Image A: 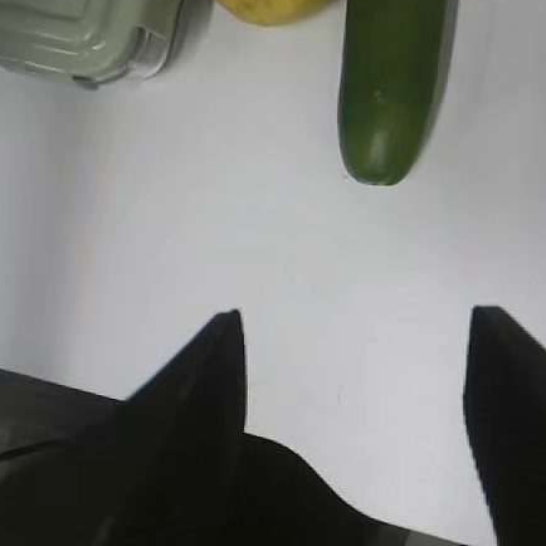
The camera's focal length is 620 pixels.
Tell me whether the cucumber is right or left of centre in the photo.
right
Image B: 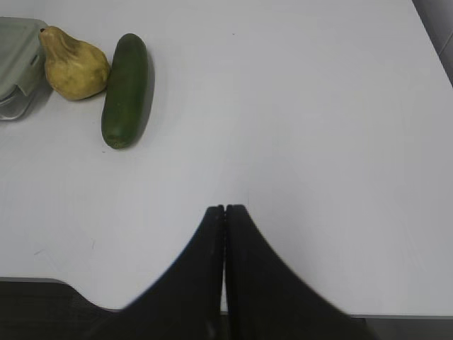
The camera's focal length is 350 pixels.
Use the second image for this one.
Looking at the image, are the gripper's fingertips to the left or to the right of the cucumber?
right
